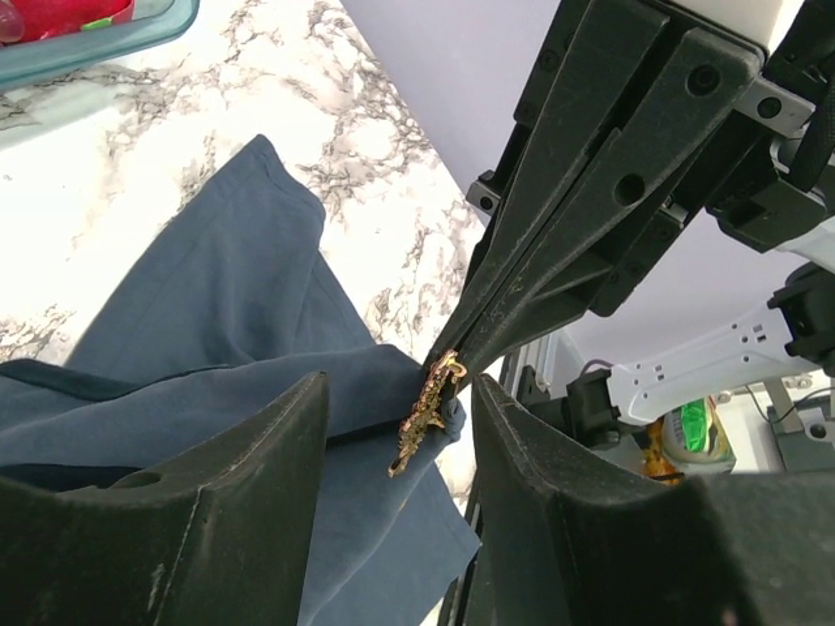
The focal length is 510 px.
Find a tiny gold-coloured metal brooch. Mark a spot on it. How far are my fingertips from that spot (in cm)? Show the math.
Where the fingertips would meet: at (399, 383), depth ≈ 14.9 cm
Tiny gold-coloured metal brooch: at (424, 416), depth ≈ 15.1 cm
Forward = object depth - fingertip depth = 15.1 - 14.9 = 0.2 cm
Right of the fingertips ≈ 0.7 cm
Down from the fingertips ≈ 1.0 cm
Distance = sqrt(forward^2 + right^2 + down^2) = sqrt(0.2^2 + 0.7^2 + 1.0^2) = 1.2 cm
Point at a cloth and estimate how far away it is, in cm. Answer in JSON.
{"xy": [232, 307], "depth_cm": 36.1}
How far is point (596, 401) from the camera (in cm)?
60.0
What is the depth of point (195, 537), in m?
0.06
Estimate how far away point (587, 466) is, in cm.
8.1
